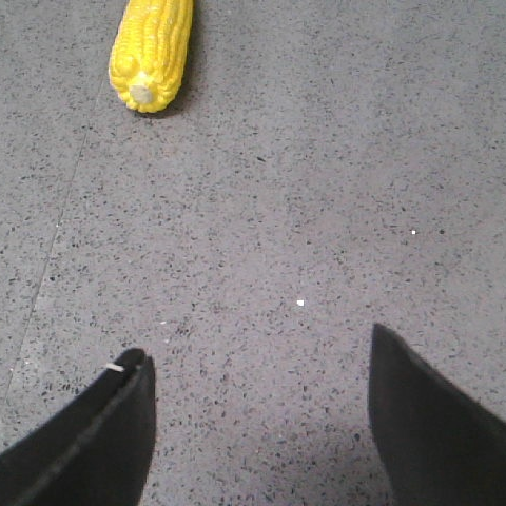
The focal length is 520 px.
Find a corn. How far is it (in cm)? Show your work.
Pixel: (147, 63)
Opposite edges: (113, 47), (184, 59)
Apparent size = √((184 - 113)² + (59 - 47)²) = 72 px
Actual size ≈ 4.9 cm
Distance = focal length · actual size / apparent size = 520 · 4.9 / 72 = 35.4 cm
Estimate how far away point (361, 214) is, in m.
0.33
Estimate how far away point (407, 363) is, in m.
0.10
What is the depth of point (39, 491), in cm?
6.4
